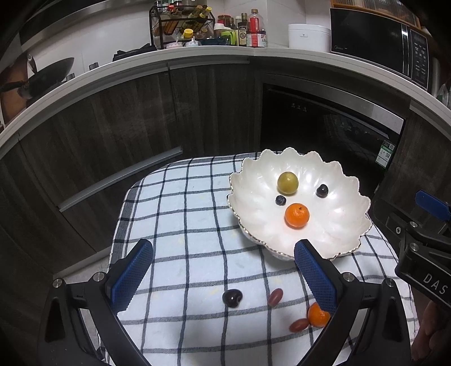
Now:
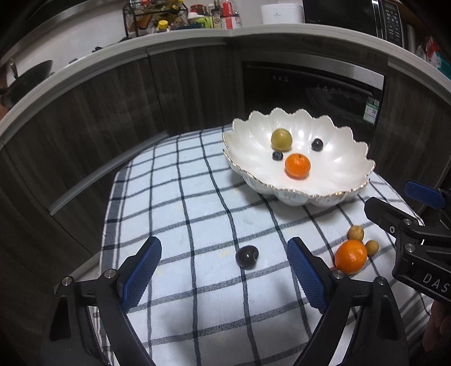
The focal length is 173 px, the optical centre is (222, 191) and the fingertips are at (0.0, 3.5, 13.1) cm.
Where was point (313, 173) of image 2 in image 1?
[311, 222]
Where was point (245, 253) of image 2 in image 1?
[230, 295]
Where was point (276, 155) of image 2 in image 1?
[279, 200]
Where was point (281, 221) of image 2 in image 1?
[269, 269]
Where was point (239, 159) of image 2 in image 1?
[242, 201]
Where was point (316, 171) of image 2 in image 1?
[315, 220]
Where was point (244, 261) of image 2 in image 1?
[229, 302]
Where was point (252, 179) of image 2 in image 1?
[246, 232]
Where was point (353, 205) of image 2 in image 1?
[342, 260]
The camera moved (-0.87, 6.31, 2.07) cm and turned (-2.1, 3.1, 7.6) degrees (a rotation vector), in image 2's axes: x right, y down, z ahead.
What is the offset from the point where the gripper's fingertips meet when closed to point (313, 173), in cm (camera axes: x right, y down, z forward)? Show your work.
Match in image 1: (311, 222)
Lens distortion: too large to triangulate
Depth ~ 29.9 cm
Right of the camera ~ 17.3 cm
Down from the camera ~ -3.5 cm
Offset = (right, down, depth) - fingertips = (17.3, -3.5, 29.9) - (0.0, 3.5, 13.1) = (17.3, -7.0, 16.8) cm
Between the fingers? no
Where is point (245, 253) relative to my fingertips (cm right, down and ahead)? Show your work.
Match in image 1: (230, 295)
Lens distortion: too large to triangulate
Depth ~ 19.4 cm
Right of the camera ~ 2.7 cm
Down from the camera ~ 7.3 cm
Offset = (right, down, depth) - fingertips = (2.7, 7.3, 19.4) - (0.0, 3.5, 13.1) = (2.7, 3.8, 6.3) cm
Between the fingers? no
